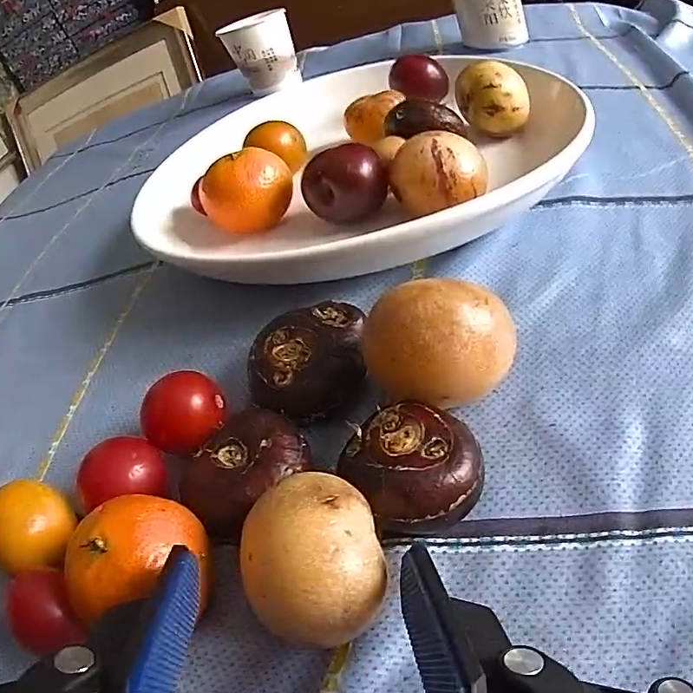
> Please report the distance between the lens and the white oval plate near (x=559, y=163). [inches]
6.7 in
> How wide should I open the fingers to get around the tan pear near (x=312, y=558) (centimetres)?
3.5 cm
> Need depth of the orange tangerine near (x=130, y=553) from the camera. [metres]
0.131 m
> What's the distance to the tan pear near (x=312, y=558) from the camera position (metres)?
0.116 m
